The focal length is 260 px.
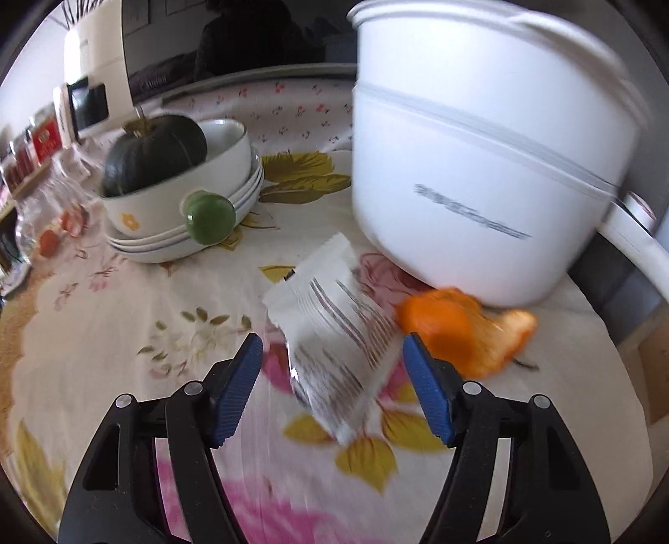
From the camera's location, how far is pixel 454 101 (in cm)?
8.6

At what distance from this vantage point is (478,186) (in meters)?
0.104

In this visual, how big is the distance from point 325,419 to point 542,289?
0.174m

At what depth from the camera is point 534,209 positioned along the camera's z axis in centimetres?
9.6

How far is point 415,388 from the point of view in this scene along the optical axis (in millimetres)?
95

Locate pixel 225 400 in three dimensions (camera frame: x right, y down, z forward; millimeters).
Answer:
(-36, 41, 72)

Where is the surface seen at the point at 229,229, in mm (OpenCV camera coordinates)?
(-62, -26, 142)

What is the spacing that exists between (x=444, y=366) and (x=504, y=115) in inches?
4.16

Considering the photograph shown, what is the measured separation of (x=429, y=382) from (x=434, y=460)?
6.3 centimetres

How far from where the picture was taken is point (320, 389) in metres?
0.121

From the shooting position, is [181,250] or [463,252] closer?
[463,252]

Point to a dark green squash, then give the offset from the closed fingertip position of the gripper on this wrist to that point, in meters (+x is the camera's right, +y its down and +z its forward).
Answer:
[154, 151], offset (-0.141, -0.131, 0.018)

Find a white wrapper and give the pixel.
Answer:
[334,330]

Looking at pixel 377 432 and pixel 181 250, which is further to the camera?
pixel 181 250

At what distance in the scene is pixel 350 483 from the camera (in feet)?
0.311

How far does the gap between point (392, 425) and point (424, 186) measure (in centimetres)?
12.7

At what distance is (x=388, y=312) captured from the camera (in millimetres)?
163

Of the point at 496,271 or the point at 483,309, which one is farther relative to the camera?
the point at 483,309

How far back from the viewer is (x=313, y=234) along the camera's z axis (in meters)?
0.213
